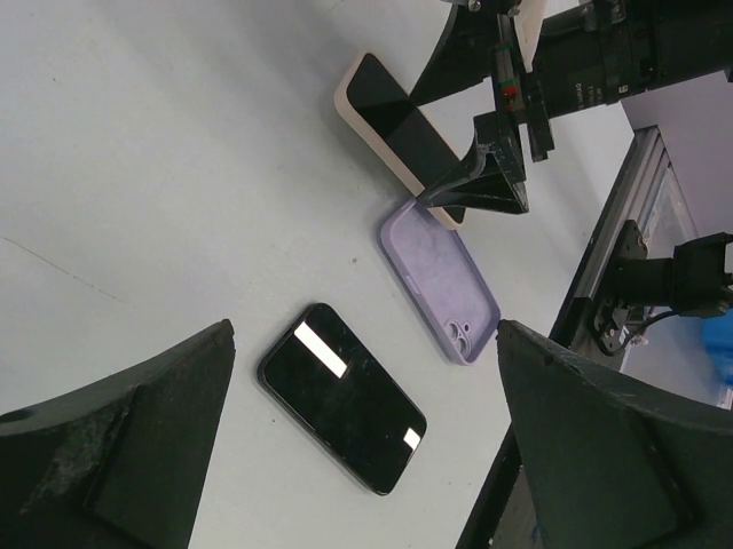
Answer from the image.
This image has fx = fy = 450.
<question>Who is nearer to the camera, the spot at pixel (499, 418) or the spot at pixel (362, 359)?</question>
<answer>The spot at pixel (362, 359)</answer>
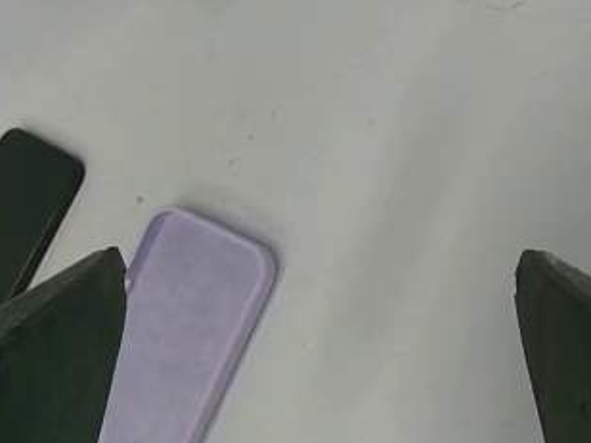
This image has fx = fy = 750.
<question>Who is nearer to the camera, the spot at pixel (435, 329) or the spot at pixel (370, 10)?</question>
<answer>The spot at pixel (435, 329)</answer>
